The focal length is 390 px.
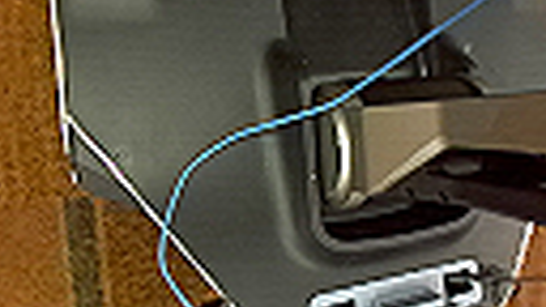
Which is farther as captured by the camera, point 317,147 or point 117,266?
point 117,266

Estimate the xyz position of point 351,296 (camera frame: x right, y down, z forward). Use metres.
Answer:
(0.088, 0.159, 0.429)

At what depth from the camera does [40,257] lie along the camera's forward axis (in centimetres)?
64.1

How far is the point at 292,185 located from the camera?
1.312 feet

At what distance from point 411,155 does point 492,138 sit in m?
0.06

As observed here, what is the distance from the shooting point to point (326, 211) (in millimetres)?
454

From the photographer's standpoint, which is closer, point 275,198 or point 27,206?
point 275,198

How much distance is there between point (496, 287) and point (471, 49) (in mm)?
306

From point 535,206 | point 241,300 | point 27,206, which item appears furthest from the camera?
point 27,206

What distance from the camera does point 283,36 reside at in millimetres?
409

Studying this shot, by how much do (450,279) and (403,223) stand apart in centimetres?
9.6

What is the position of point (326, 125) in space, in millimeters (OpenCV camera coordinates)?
(49, -26, 354)

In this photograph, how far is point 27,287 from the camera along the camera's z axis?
0.64 m

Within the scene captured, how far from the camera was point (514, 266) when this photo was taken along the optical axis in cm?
49.6

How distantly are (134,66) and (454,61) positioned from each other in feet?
1.24

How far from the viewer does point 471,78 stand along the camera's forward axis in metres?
0.39

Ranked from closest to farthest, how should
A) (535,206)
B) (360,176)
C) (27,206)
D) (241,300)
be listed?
(535,206)
(360,176)
(241,300)
(27,206)

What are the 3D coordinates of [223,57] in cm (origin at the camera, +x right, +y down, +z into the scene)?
(-5.0, -9.8, 39.4)

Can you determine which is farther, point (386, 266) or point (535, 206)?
point (386, 266)

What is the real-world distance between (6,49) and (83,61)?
34.4 centimetres

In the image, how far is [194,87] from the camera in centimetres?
38.7

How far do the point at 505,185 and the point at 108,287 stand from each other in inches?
25.25

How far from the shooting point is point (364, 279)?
1.437 ft
